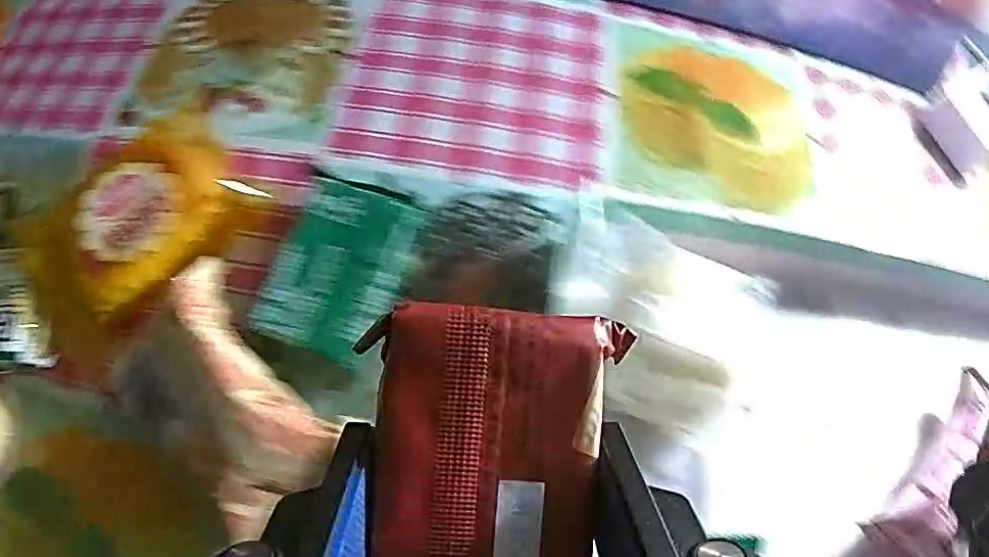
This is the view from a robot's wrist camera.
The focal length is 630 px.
Suppose you list the objects from nearest to farthest relative to the camera. Is the red snack packet at (487, 400) listed earlier than the green packet at (339, 266)?
A: no
B: yes
-> B: yes
With pixel x increasing to the right, is the image centre's x minus the green packet at (339, 266)'s x-coordinate negative or positive?
A: positive
B: negative
-> A: positive
Using a depth slice that isolates whichever of the red snack packet at (487, 400) and the green packet at (339, 266) is nearer, would the slice exclude the green packet at (339, 266)?
A: yes
B: no
-> A: yes
